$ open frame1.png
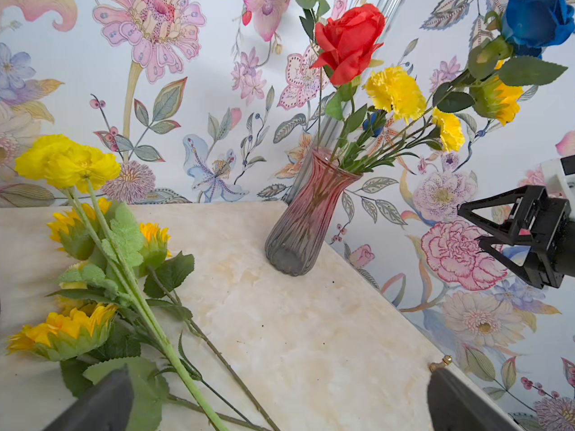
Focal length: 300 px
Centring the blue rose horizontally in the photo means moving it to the left.
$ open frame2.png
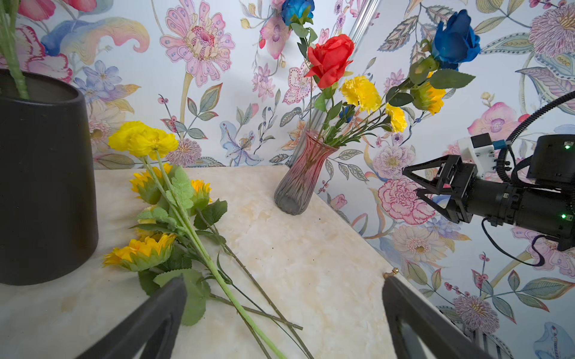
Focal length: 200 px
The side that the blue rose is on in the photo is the right.
